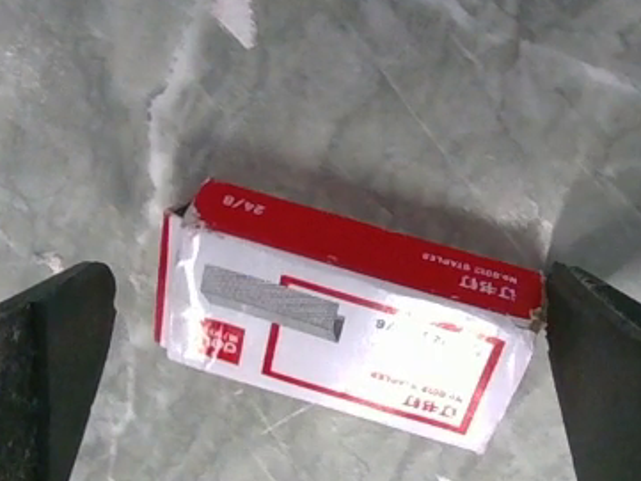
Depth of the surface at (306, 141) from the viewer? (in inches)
5.7 inches
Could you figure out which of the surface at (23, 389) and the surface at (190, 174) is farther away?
The surface at (190, 174)
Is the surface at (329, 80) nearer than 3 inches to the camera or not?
Nope
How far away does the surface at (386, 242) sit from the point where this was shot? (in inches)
5.8 inches
